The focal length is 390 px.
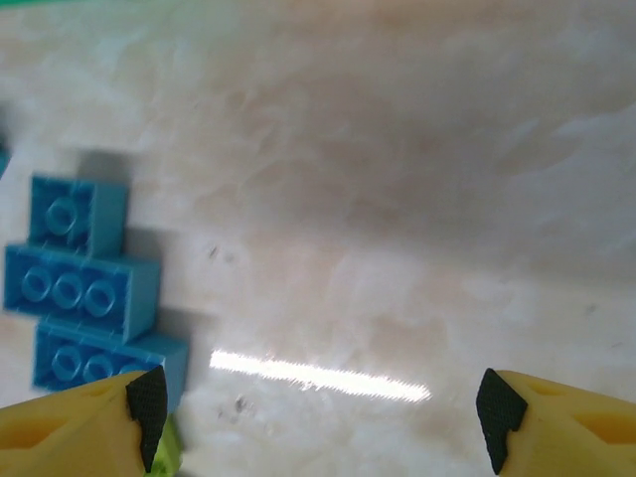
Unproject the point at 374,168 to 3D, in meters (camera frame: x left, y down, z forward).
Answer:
(-0.023, -0.030, 0.158)

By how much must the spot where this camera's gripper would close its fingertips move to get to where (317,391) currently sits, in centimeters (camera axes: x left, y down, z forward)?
(0.1, 3.1, 8.0)

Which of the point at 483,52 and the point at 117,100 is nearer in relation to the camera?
the point at 483,52

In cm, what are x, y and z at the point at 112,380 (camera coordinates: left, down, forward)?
(4.5, 3.0, 8.5)

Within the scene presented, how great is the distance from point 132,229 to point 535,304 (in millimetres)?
177

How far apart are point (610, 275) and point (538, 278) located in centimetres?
2.5

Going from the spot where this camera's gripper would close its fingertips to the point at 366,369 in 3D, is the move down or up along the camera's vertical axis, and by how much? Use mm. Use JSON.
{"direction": "down", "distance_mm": 19}

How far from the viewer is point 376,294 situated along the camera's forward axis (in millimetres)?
164

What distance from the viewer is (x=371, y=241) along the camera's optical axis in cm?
16.2

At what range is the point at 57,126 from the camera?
0.18 meters

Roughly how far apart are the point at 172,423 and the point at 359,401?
0.300 feet

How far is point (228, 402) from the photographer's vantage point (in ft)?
0.60

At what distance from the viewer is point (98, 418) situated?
68 mm

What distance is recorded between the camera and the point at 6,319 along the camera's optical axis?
202mm

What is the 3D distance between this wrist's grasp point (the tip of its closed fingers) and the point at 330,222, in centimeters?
8.3

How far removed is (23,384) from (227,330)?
0.12m

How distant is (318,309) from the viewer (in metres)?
0.17

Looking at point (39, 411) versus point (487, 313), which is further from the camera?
point (487, 313)

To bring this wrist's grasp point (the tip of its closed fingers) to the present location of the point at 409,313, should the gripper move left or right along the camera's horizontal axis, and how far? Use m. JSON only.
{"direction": "right", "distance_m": 0.037}

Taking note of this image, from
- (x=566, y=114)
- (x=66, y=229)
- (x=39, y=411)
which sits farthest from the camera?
(x=66, y=229)

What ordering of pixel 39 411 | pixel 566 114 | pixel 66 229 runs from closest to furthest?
pixel 39 411
pixel 566 114
pixel 66 229

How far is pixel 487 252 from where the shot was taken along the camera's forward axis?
6.04 inches

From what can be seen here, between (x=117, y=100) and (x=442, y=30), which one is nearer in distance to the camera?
(x=442, y=30)

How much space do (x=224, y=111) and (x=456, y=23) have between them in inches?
3.89

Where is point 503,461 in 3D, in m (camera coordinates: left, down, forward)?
(-0.039, 0.047, 0.082)

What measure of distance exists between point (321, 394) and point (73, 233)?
12.8cm

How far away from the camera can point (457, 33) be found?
147 mm
